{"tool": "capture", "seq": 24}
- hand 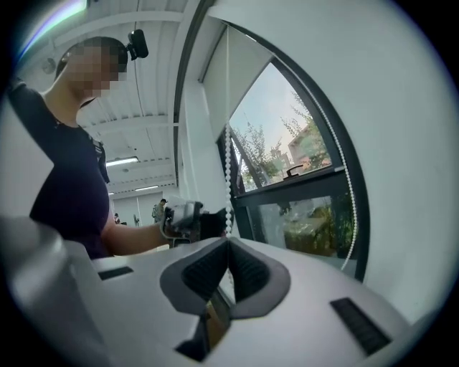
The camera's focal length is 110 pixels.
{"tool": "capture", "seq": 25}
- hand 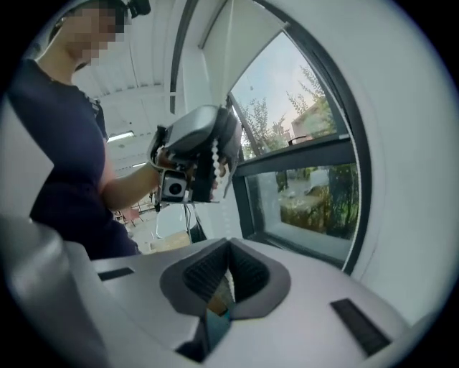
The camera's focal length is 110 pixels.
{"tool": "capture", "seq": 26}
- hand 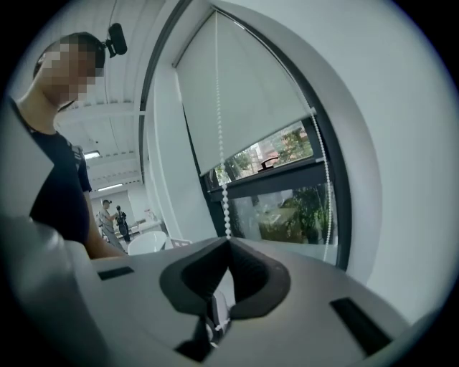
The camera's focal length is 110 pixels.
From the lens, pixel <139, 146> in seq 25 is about 3.164 metres away.
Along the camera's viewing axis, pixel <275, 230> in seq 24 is 0.881 metres out.
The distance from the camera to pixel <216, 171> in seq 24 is 0.824 metres.
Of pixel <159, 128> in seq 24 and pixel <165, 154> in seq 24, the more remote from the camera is pixel <165, 154> in seq 24.
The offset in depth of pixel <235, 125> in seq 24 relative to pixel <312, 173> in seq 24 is 0.557 metres.
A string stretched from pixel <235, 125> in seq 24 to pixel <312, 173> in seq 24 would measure 0.781 metres.
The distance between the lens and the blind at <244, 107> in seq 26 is 0.406 metres.
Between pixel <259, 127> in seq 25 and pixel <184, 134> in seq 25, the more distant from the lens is pixel <259, 127> in seq 25.
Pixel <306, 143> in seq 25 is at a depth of 0.323 metres.
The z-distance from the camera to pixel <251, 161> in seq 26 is 0.734 metres.
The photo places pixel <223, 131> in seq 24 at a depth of 0.807 metres.
